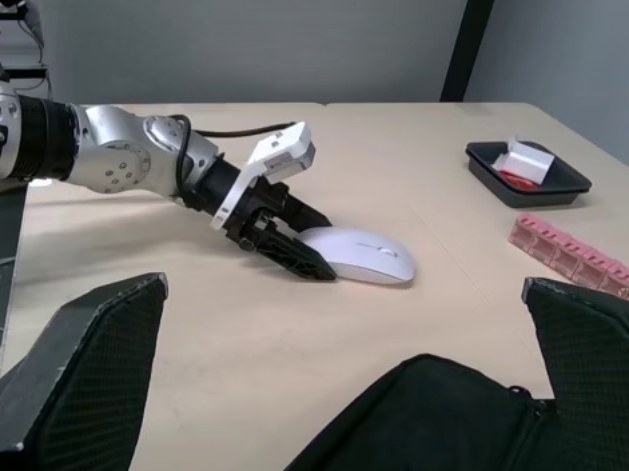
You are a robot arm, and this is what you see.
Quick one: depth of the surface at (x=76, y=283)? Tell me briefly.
Somewhere near 39.5 centimeters.
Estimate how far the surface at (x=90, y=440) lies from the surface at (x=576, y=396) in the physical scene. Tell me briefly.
Estimated: 7.5 centimeters.
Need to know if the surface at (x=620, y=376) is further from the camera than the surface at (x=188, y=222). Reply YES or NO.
NO.
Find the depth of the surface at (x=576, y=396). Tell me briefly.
8.6 centimeters from the camera.
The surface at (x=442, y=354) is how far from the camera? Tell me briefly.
Its depth is about 40.4 centimeters.
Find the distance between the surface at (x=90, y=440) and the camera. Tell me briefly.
Close to 6.7 centimeters.
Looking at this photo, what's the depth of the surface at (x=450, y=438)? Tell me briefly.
It's about 29.7 centimeters away.
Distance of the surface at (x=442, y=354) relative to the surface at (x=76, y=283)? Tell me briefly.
Straight line: 28.8 centimeters.
